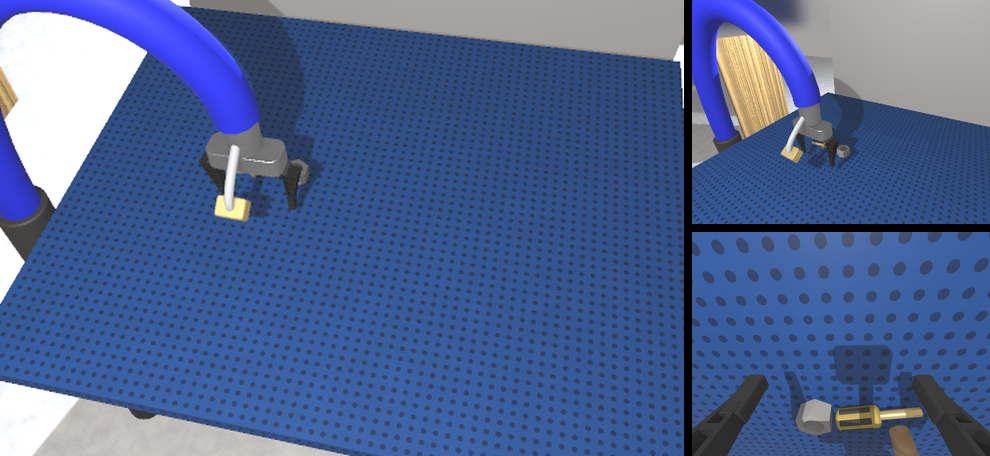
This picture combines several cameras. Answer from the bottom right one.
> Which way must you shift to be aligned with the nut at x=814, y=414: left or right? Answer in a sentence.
In this image, the nut at x=814, y=414 sits on the gripper's left.
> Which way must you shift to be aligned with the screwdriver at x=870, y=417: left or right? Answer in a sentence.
In this image, the screwdriver at x=870, y=417 sits on the gripper's right.
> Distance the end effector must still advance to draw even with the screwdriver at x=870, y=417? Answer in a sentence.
The approach-axis offset between the TCP and the screwdriver at x=870, y=417 is 1cm.
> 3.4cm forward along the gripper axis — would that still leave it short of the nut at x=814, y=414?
nope
